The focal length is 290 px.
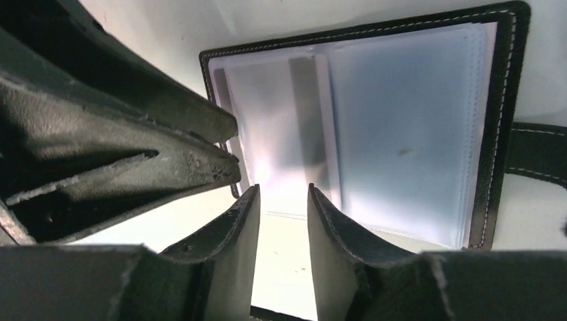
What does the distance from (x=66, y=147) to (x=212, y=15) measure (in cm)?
10.8

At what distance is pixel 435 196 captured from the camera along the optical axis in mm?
138

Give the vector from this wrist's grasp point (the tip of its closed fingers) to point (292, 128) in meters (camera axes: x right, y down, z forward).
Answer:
(0.005, -0.036, 0.020)

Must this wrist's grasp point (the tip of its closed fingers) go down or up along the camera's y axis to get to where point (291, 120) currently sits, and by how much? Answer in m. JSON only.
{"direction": "up", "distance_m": 0.040}

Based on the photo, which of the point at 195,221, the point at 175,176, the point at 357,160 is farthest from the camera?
the point at 195,221

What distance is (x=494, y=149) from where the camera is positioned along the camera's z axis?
116mm

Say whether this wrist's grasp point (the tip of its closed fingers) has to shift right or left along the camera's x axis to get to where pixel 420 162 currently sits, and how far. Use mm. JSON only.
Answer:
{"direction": "right", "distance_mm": 65}

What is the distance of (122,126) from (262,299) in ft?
0.735

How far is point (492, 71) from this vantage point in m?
0.106

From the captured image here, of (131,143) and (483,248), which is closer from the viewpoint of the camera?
(131,143)

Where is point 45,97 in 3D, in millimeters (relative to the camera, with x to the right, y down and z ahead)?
(-78, -20, 92)

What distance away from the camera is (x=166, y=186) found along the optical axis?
0.125 meters

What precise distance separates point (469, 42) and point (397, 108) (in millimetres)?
37

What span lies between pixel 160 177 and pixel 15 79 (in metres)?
0.056

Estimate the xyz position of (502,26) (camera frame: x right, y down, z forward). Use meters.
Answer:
(0.075, -0.047, 0.099)

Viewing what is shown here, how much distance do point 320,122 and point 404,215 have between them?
0.066 m

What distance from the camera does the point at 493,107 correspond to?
0.360 feet

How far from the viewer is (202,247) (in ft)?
0.242

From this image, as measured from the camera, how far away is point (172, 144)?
11.6cm

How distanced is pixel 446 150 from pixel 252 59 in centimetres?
11.2

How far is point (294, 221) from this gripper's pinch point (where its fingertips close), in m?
0.059

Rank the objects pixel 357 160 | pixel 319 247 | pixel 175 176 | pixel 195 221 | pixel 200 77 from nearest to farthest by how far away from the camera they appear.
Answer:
pixel 319 247
pixel 175 176
pixel 357 160
pixel 200 77
pixel 195 221

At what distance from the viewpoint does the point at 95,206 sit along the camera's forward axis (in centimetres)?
12.0

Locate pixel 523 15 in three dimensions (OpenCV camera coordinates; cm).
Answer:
(7.9, -4.9, 9.5)

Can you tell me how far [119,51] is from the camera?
0.136 meters

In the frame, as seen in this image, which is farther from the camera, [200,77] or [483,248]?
[200,77]

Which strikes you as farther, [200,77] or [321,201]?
[200,77]
